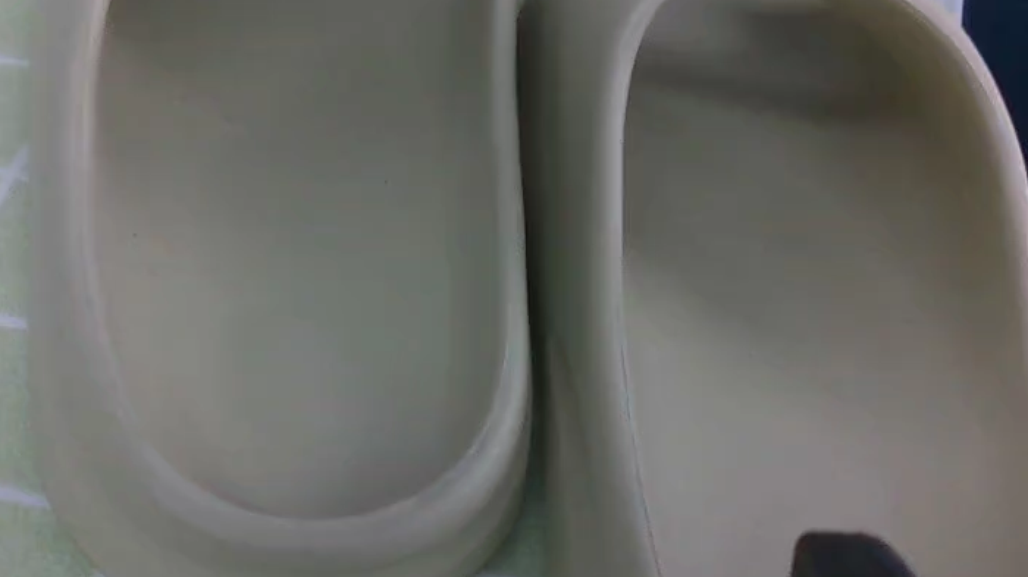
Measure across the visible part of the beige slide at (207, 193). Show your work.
Real size ≈ 8.5 cm
Edges: (33, 193), (519, 193)
Size in pixels = 519 - 33 = 486 px
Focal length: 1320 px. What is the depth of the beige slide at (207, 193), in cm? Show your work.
Depth = focal length × real size / size in pixels = 1320 × 8.5 / 486 = 23.1 cm
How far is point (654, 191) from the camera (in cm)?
29.0
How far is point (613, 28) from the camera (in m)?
0.245
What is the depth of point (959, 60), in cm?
25.2
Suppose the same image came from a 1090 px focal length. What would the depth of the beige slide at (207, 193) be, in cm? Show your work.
Depth = focal length × real size / size in pixels = 1090 × 8.5 / 486 = 19.1 cm
